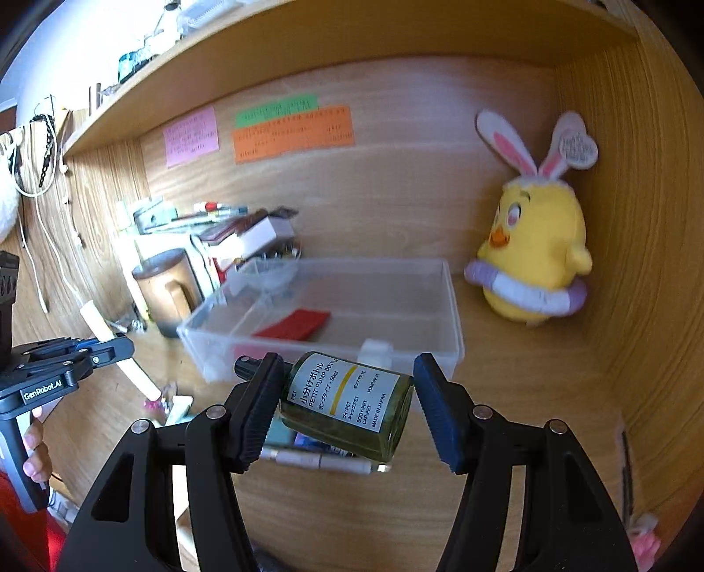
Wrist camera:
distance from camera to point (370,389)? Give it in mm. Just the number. 95
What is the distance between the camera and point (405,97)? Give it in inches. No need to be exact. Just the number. 12
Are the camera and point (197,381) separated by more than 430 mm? No.
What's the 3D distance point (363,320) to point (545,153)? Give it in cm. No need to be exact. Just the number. 37
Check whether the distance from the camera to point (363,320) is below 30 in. Yes.
